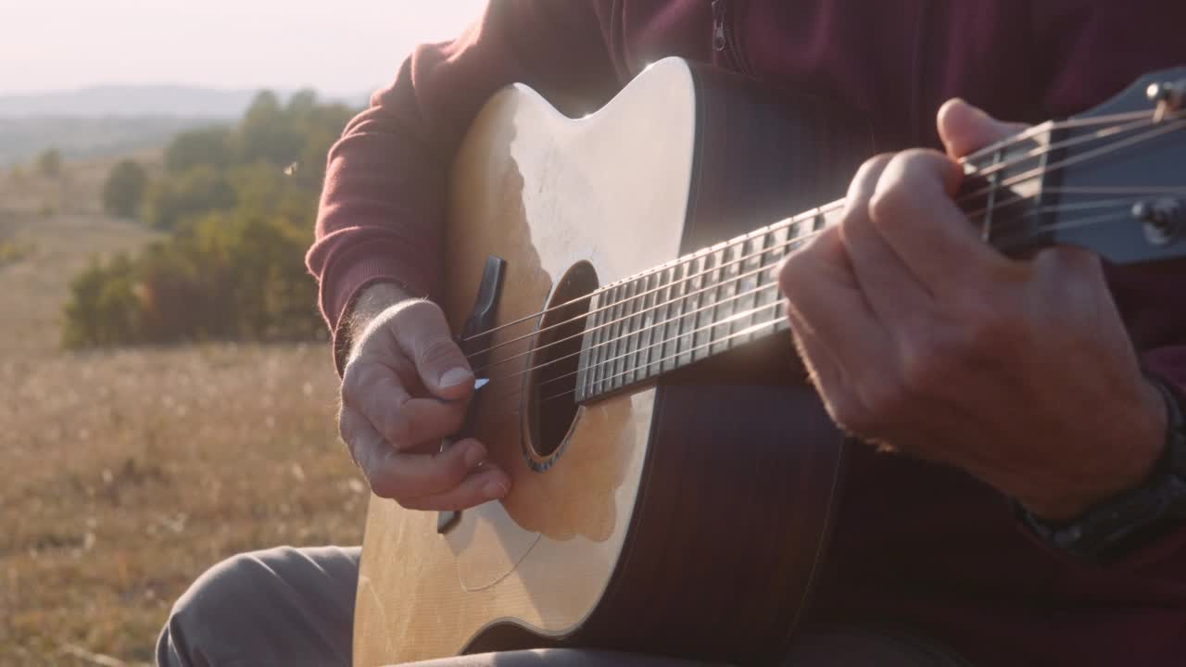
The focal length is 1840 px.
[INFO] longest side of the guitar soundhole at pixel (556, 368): 10.3 cm
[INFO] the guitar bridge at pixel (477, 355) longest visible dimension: 15.2 cm
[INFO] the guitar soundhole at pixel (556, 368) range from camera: 89.3 cm
